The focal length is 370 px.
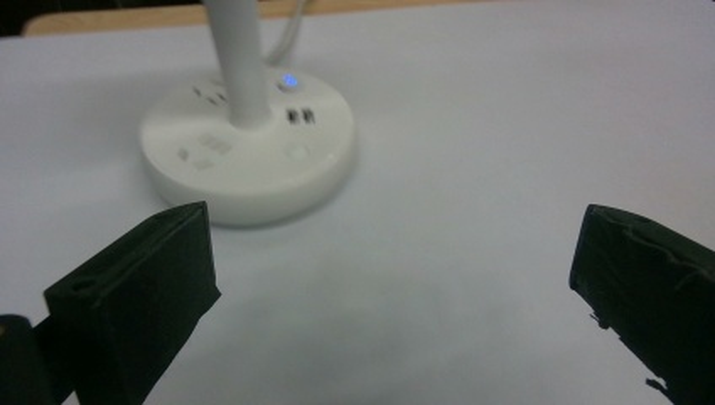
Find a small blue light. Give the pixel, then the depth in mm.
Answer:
(289,81), 228 mm

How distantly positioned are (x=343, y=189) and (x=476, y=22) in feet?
0.909

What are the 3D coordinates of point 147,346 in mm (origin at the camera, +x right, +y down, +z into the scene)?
(-38, 26, 65)

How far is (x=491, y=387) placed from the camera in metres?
0.151

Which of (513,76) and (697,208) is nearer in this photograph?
(697,208)

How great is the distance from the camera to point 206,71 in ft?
0.936

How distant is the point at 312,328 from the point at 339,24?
300 mm

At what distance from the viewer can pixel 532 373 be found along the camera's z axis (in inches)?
6.14

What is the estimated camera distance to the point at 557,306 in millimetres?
177

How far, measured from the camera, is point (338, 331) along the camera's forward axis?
0.162 meters

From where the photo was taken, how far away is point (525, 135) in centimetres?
26.3

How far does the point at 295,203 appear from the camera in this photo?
0.613 ft

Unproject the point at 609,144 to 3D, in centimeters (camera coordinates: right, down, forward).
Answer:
(18.3, -4.3, 26.5)

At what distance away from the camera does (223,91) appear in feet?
0.716

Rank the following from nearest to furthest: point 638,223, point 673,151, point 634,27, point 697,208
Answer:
point 638,223 → point 697,208 → point 673,151 → point 634,27

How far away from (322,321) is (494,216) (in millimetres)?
115

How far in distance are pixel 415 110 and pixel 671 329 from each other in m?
0.227

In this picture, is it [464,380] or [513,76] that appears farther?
[513,76]
